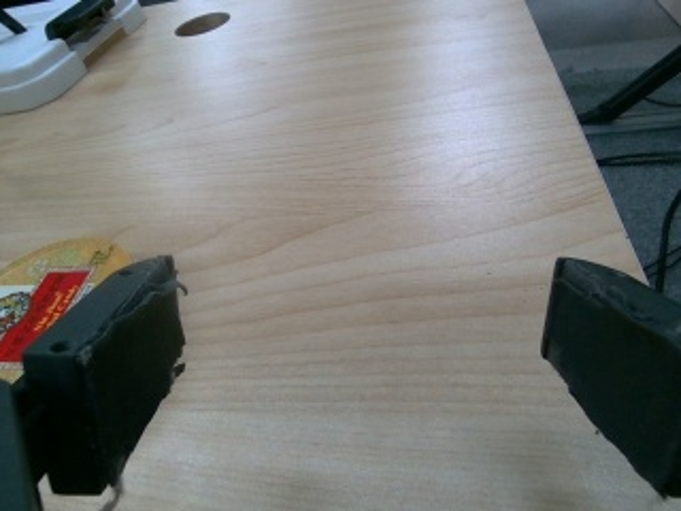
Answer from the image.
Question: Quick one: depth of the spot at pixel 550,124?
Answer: 20.5 centimeters.

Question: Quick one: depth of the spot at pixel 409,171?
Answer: 20.0 centimeters.

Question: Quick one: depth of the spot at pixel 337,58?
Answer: 29.3 centimeters.

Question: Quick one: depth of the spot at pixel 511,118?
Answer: 21.4 centimeters.

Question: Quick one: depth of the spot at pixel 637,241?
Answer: 93.5 centimeters.

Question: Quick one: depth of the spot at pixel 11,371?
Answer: 11.8 centimeters.

